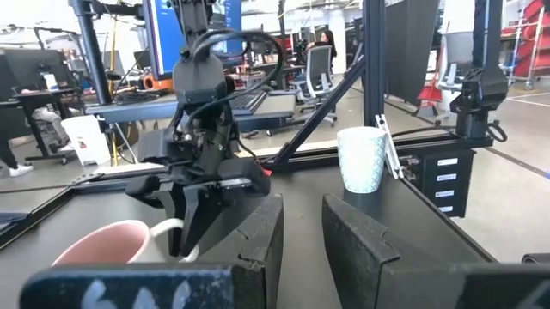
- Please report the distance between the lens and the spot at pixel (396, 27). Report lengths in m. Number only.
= 3.920
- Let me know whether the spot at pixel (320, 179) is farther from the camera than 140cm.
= No.
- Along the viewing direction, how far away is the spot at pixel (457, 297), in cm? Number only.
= 3.8
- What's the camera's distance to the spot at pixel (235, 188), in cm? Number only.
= 33.3
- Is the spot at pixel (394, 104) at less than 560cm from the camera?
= Yes.
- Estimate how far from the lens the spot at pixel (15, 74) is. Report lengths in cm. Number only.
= 337.7
